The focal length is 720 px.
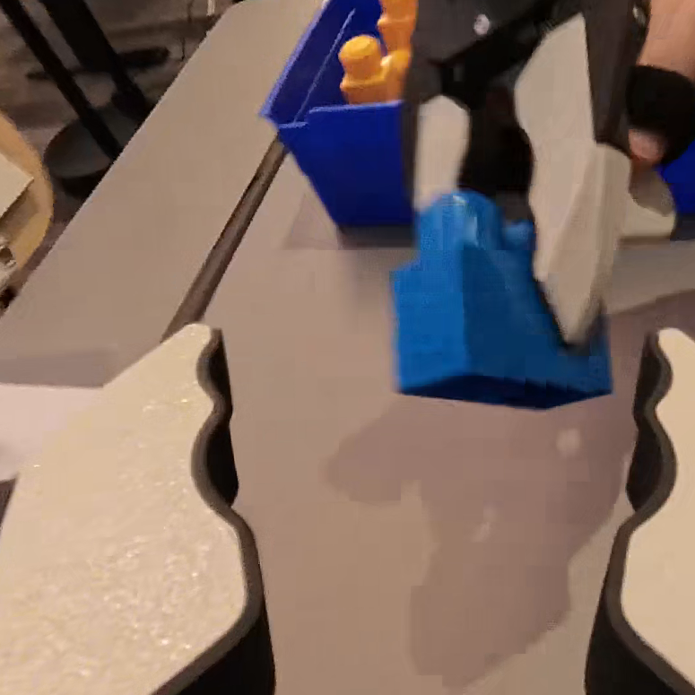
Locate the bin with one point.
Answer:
(327,108)

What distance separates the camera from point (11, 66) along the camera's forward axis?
9.772ft

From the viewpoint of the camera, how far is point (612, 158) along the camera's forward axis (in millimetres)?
195

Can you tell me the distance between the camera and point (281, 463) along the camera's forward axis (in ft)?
1.365

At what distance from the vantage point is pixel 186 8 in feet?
9.142

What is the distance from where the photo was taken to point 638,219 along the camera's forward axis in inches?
8.42

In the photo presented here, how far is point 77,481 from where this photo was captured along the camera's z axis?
0.306 feet

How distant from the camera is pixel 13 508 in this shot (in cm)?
8.9

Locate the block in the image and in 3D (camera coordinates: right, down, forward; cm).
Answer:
[499,317], at (4.4, -0.8, 19.6)
